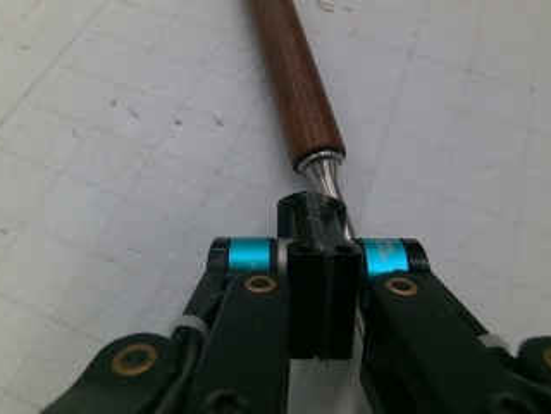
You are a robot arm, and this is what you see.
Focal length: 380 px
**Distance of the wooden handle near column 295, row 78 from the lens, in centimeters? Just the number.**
12

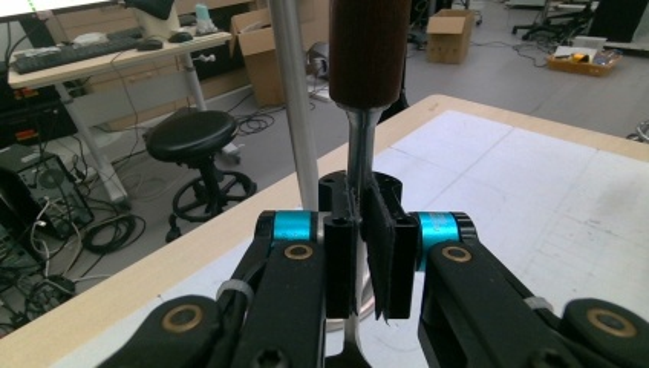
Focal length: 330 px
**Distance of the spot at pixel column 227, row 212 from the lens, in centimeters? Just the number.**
46

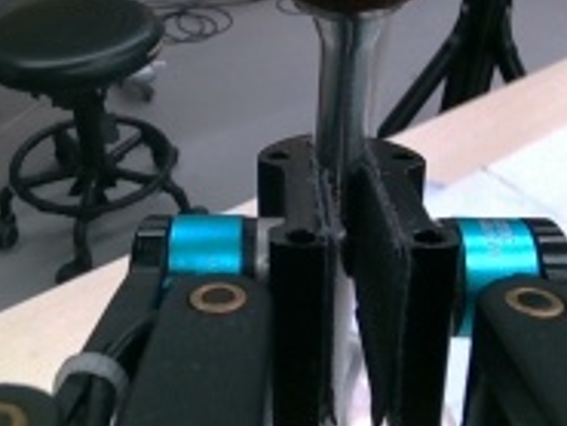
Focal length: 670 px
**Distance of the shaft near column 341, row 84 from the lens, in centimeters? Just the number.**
9

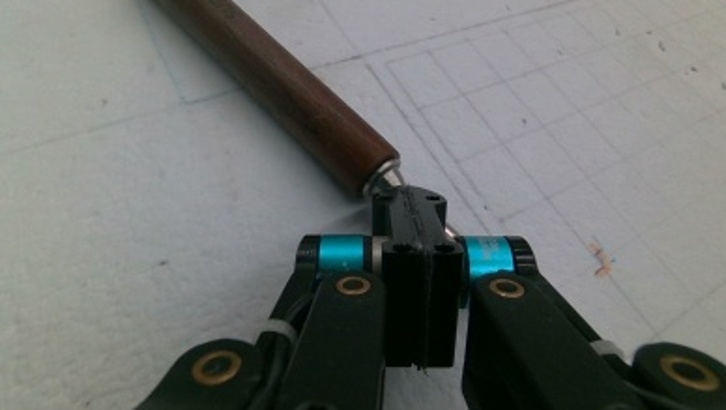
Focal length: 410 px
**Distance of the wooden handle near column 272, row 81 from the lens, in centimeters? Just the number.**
11

